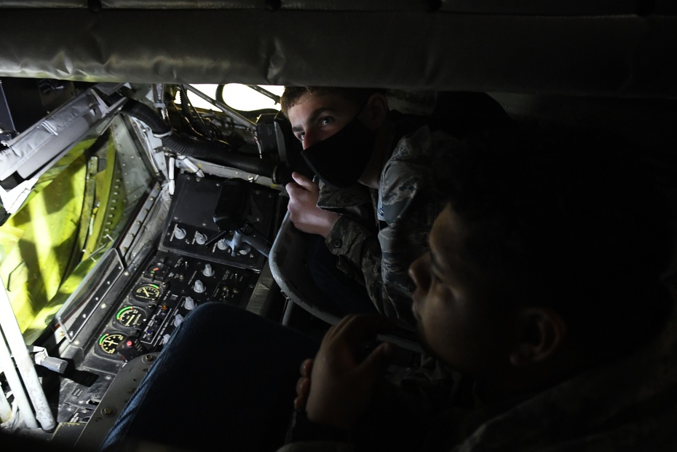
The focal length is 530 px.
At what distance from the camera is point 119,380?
2139 mm

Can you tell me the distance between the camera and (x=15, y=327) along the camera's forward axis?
2208 millimetres

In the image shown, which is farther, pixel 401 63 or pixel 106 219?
pixel 106 219

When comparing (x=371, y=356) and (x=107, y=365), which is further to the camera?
(x=107, y=365)

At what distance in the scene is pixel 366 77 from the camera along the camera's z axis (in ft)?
4.23

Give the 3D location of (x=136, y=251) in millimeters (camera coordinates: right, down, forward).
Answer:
(-1242, 155, 3223)

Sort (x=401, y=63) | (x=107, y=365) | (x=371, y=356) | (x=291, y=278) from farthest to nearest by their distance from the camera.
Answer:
1. (x=107, y=365)
2. (x=291, y=278)
3. (x=401, y=63)
4. (x=371, y=356)

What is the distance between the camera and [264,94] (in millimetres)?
3005

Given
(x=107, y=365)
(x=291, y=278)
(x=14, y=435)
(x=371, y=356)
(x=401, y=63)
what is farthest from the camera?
(x=107, y=365)

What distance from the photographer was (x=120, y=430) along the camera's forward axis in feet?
4.08

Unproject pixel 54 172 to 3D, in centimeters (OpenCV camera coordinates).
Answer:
(-140, -26, 259)

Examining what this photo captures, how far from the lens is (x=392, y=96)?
2376 millimetres

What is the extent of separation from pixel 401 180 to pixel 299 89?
562 millimetres

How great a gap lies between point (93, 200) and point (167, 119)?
0.64 metres

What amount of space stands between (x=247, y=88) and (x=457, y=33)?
211 centimetres

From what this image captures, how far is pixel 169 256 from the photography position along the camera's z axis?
321 cm

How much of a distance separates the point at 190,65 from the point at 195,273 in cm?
196

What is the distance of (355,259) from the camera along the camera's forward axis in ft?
7.02

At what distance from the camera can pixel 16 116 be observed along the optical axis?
6.28 feet

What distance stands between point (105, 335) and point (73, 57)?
1900 mm

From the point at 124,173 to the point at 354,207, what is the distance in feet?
5.61

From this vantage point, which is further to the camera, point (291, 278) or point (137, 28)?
point (291, 278)

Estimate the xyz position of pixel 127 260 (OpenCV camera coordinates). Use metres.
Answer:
(-1.27, 0.21, 3.16)
